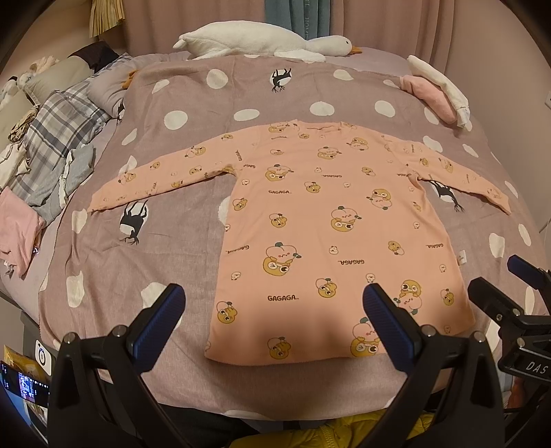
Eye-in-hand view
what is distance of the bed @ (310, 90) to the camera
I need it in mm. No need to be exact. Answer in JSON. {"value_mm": 505}
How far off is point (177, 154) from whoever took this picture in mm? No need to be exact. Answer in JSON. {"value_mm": 407}
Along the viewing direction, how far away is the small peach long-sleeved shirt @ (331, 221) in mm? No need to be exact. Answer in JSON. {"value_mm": 291}
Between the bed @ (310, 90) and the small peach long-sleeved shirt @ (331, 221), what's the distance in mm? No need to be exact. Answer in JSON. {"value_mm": 435}
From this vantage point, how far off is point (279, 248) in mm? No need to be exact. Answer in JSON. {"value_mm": 267}
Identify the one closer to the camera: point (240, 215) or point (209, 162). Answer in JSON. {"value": "point (240, 215)"}
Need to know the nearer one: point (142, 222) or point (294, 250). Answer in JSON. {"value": "point (294, 250)"}
